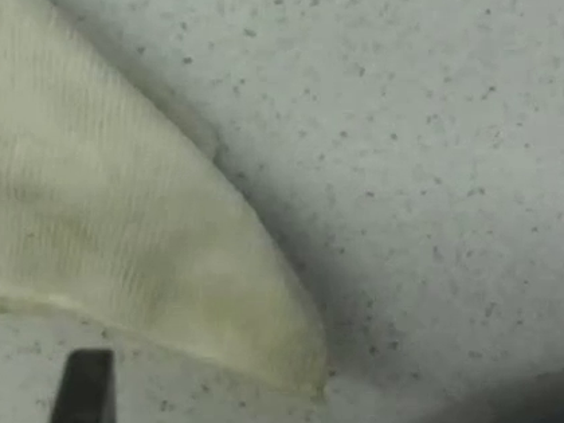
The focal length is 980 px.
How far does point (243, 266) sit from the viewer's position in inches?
9.98

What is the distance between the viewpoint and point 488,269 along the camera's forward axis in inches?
12.36

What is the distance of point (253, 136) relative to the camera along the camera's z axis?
29.0 cm

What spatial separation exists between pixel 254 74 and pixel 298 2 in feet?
0.08

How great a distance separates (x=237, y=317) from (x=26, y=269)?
0.06m

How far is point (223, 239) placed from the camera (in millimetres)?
251

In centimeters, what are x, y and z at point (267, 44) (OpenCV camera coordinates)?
(-0.5, -4.7, 28.3)

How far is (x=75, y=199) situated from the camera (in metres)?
0.25

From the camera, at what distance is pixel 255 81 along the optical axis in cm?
28.6

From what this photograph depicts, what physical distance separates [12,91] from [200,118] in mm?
61

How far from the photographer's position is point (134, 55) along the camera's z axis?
0.912 ft

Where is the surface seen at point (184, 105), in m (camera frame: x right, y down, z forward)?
(-0.028, -0.031, 0.284)

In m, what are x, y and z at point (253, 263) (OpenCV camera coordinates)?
(-0.008, 0.014, 0.254)

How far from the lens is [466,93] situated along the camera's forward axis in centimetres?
29.7

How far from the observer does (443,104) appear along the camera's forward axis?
0.30 m
